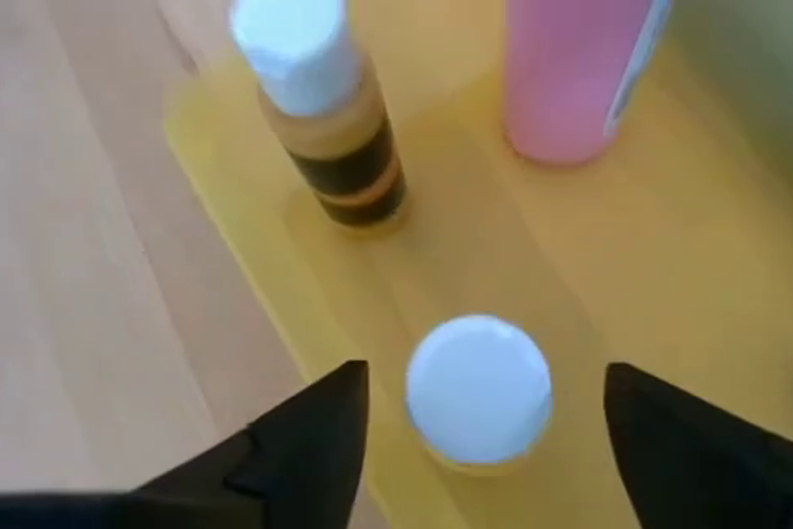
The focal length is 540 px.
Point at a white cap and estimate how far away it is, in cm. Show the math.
Position in the image: (291, 35)
Edges: (246, 58), (359, 58)
Size in the image = 359 - 246 = 113 px
Real size ≈ 2.6 cm
Distance = focal length · real size / size in the image = 540 · 2.6 / 113 = 12.4 cm
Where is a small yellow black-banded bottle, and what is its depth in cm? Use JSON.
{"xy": [321, 93], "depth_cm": 13.2}
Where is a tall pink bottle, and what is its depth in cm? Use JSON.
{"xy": [582, 42], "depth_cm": 15.0}
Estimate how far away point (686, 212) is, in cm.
20.8
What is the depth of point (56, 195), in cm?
23.0
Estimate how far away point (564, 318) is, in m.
0.200
